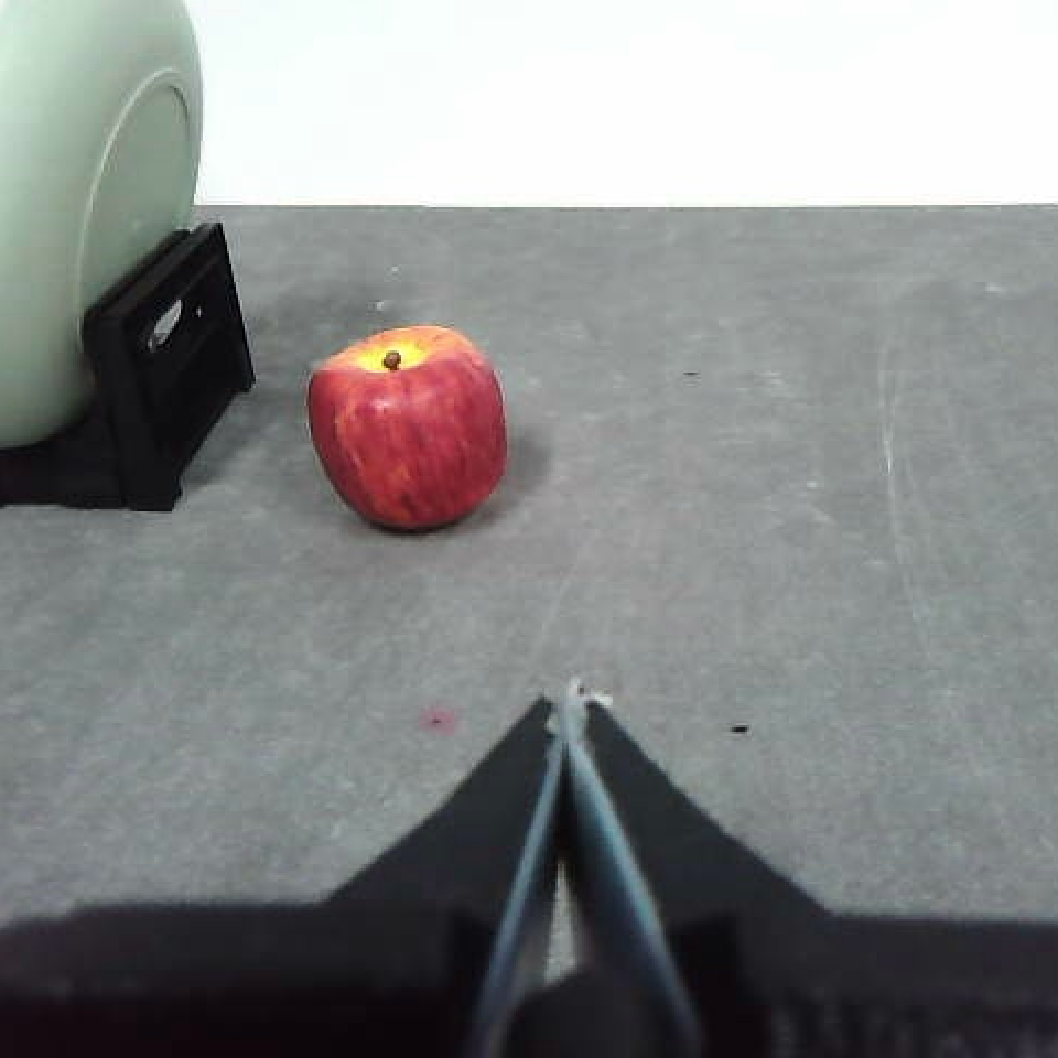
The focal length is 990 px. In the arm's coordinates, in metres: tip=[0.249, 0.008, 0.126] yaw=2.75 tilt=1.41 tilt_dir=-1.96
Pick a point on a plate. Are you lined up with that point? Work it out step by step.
Plate: at (78, 137)
Going straight down, the gripper lands: below the image
Offset right in the image ≈ -0.162 m
Offset up in the image ≈ 0.234 m
Image right, in the arm's axes = (cos(yaw), sin(yaw)) = (cos(2.75), sin(2.75)) = (-0.924, 0.382)
Image up, in the arm's axes = (-sin(yaw), cos(yaw)) = (-0.382, -0.924)
Move = offset right × image right + offset up × image up = -0.162 × (-0.924, 0.382) + 0.234 × (-0.382, -0.924) = (0.060, -0.278) m
New position = tip + move = (0.249, 0.008) + (0.060, -0.278) = (0.309, -0.270) m
Length of the move = √(0.060² + (-0.278)²) = 0.284 m
Lined up (within 0.02 m)? 0.284 ≥ 0.02, so no
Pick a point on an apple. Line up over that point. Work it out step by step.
Apple: at (406, 408)
Going straight down, the gripper lands: below the image
Offset right in the image ≈ -0.059 m
Offset up in the image ≈ 0.214 m
Image right, in the arm's axes = (cos(yaw), sin(yaw)) = (cos(2.75), sin(2.75)) = (-0.924, 0.382)
Image up, in the arm's axes = (-sin(yaw), cos(yaw)) = (-0.382, -0.924)
Move = offset right × image right + offset up × image up = -0.059 × (-0.924, 0.382) + 0.214 × (-0.382, -0.924) = (-0.027, -0.220) m
New position = tip + move = (0.249, 0.008) + (-0.027, -0.220) = (0.222, -0.212) m
Length of the move = √((-0.027)² + (-0.220)²) = 0.222 m
Lined up before moving (within 0.02 m)? 0.222 ≥ 0.02, so no
